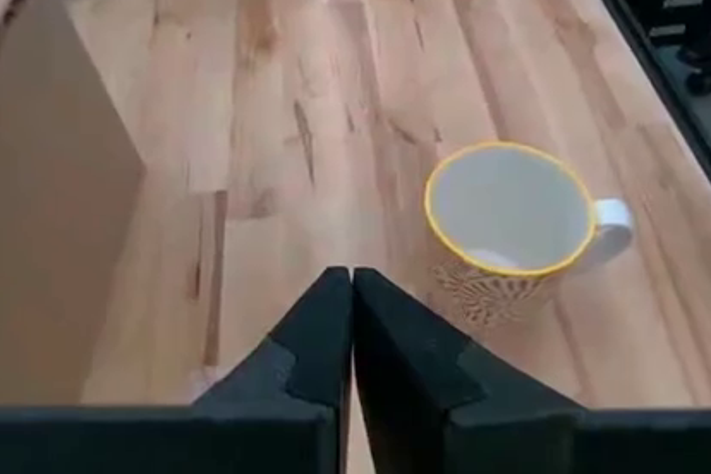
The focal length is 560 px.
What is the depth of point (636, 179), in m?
0.418
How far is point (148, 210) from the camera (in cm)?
43.6
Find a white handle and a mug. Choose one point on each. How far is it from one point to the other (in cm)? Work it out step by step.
White handle: at (613, 237), depth: about 29.8 cm
Mug: at (522, 227), depth: about 29.0 cm
Gap across the image: about 5.3 cm
Depth gap = 29.8 - 29.0 = 0.8 cm
Total distance = sqrt(gap across the image^2 + depth gap^2) = sqrt(5.3^2 + 0.8^2) = 5.4 cm
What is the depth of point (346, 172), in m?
0.443
